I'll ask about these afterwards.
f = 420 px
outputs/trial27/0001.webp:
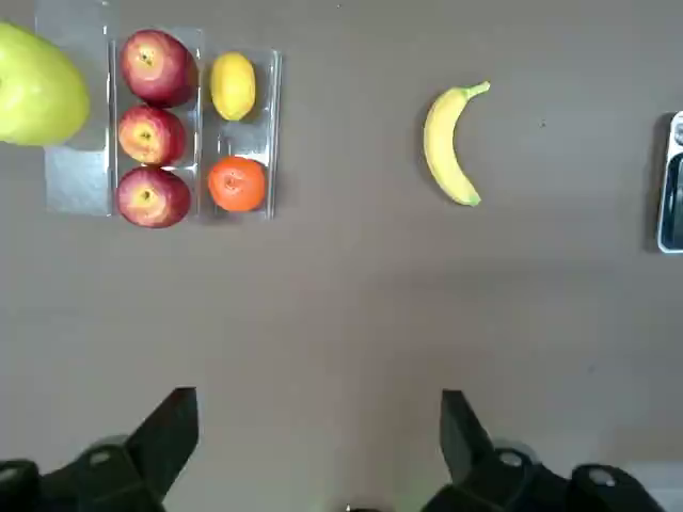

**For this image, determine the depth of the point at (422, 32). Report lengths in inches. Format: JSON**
{"answer_in": 22.7}

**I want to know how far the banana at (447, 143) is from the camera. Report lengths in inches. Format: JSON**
{"answer_in": 22.7}

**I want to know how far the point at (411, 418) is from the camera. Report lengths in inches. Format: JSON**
{"answer_in": 27.1}

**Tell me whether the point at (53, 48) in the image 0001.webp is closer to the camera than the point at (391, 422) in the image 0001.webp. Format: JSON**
{"answer": true}

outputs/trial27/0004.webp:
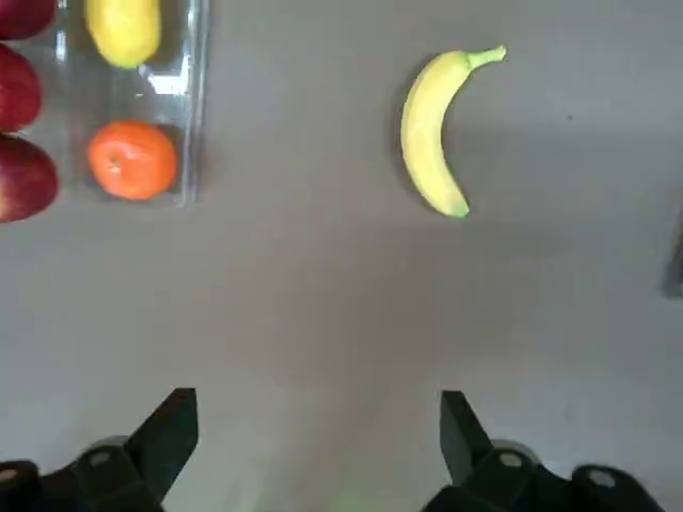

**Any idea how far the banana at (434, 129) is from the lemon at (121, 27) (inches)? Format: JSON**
{"answer_in": 11.6}

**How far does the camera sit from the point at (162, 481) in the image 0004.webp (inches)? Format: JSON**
{"answer_in": 4.6}

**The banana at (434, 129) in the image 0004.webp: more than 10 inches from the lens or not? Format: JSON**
{"answer": true}

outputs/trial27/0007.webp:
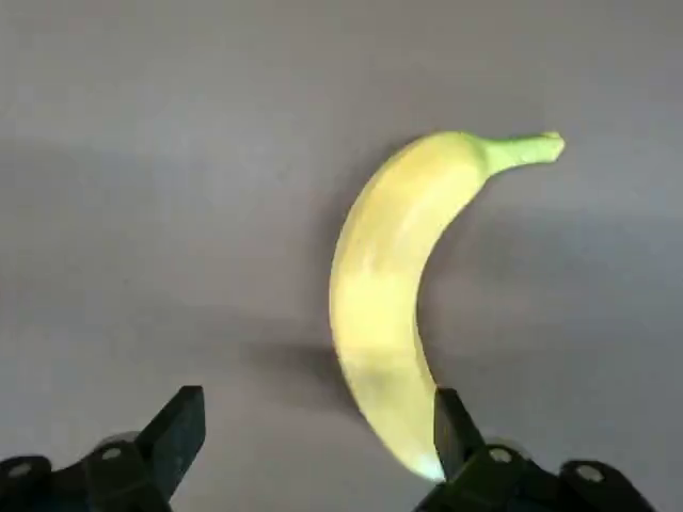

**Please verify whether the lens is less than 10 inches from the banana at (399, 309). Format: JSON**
{"answer": true}

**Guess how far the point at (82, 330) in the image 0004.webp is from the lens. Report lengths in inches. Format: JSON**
{"answer_in": 21.1}

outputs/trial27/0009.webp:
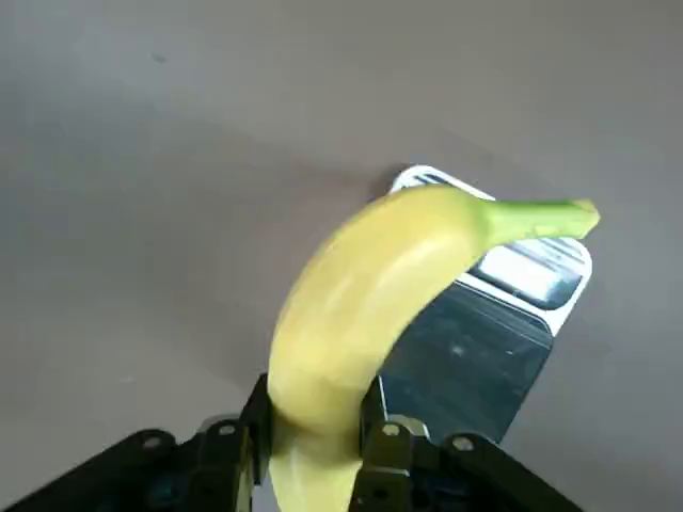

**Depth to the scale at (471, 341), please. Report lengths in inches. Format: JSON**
{"answer_in": 10.8}

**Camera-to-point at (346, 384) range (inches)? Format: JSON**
{"answer_in": 5.6}

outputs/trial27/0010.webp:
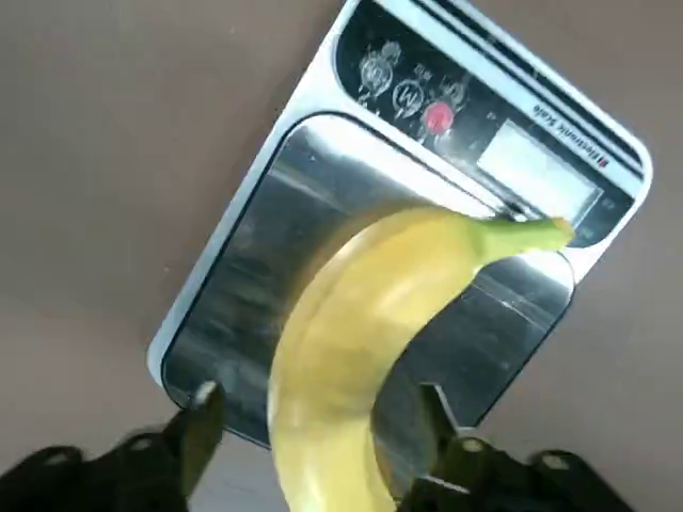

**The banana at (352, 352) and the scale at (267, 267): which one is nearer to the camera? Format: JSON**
{"answer": "banana"}

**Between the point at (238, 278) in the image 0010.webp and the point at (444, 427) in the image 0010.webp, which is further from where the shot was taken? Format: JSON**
{"answer": "point at (238, 278) in the image 0010.webp"}

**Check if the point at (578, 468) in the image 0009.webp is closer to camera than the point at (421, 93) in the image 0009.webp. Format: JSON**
{"answer": false}

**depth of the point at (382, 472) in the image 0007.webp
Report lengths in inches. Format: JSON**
{"answer_in": 8.7}

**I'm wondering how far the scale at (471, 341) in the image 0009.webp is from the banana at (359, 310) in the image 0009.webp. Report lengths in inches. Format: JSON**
{"answer_in": 6.4}

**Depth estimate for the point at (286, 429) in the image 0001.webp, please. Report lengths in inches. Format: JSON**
{"answer_in": 27.4}

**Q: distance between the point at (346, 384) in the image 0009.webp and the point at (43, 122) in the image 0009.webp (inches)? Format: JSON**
{"answer_in": 10.5}

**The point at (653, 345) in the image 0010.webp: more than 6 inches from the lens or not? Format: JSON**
{"answer": true}

